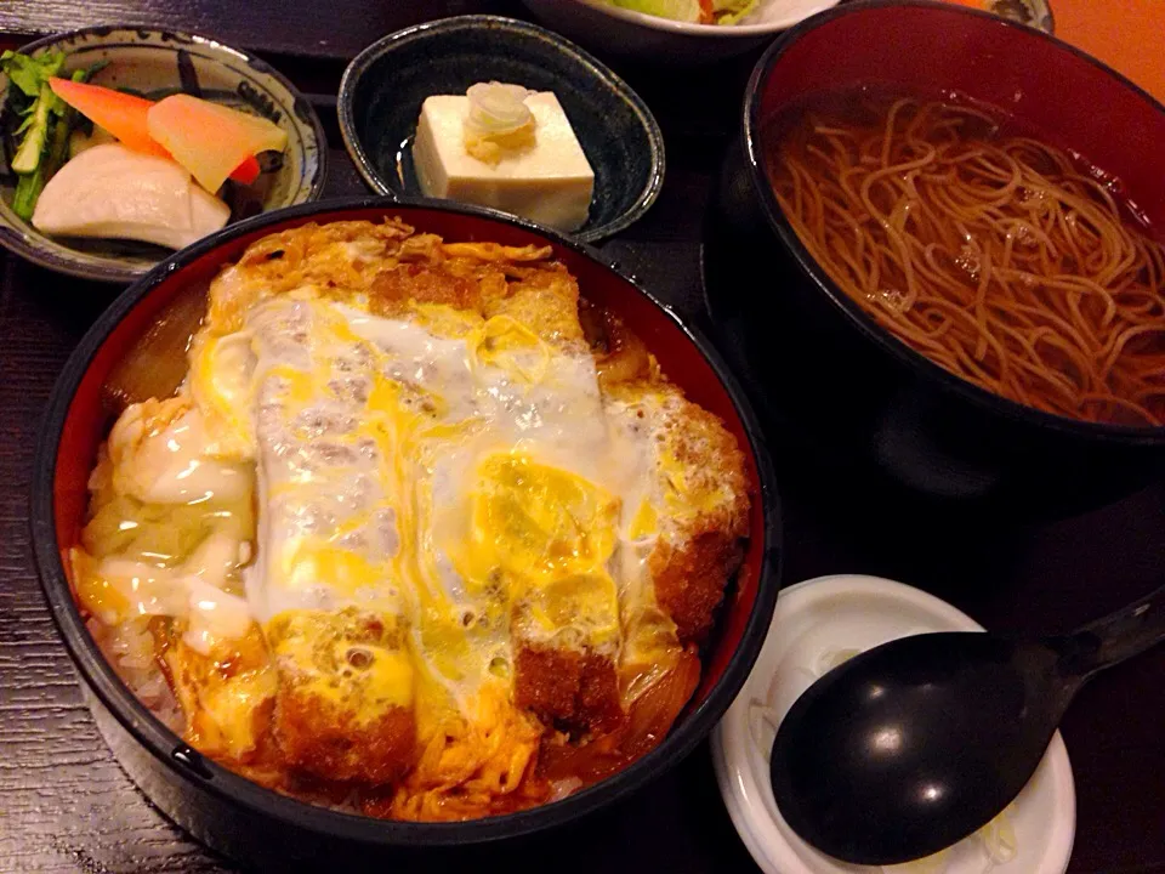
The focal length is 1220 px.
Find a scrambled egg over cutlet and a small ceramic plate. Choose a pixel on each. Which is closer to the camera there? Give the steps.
Scrambled egg over cutlet: at (411, 531), depth ≈ 23.1 cm
Small ceramic plate: at (501, 60), depth ≈ 38.5 cm
Comparison: 23.1 < 38.5
Closer to the camera: scrambled egg over cutlet
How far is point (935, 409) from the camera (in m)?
0.245
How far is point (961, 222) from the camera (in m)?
0.310
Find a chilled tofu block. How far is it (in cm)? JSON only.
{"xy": [515, 174], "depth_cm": 34.7}
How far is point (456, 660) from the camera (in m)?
0.226
